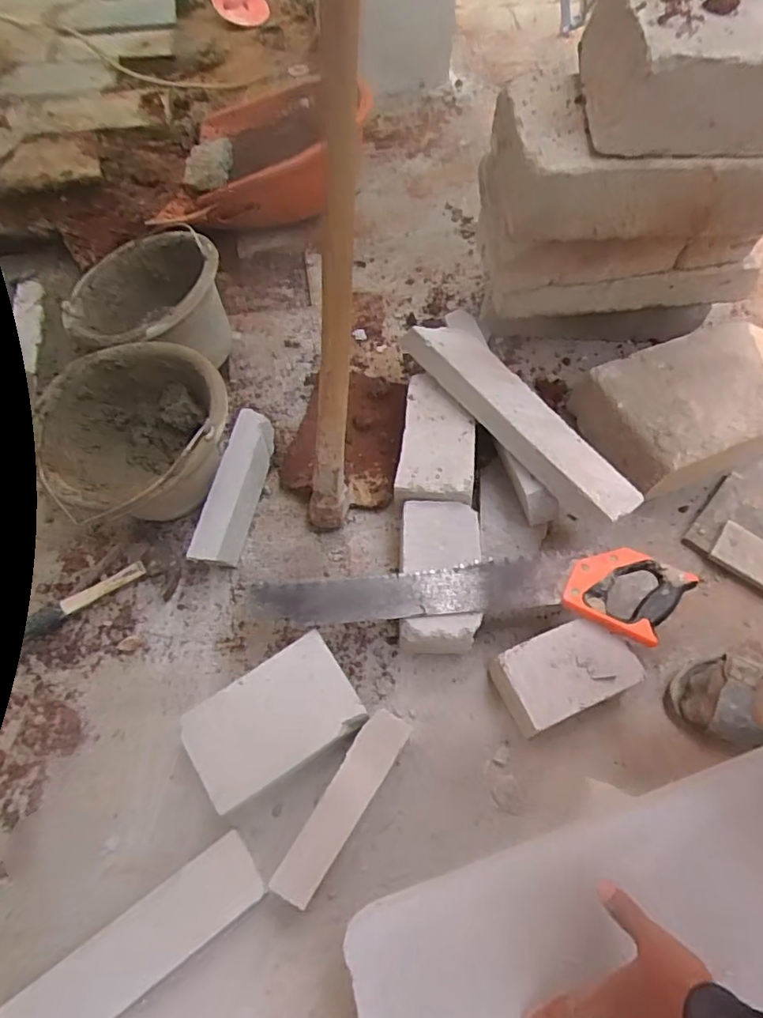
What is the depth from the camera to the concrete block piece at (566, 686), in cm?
72.2
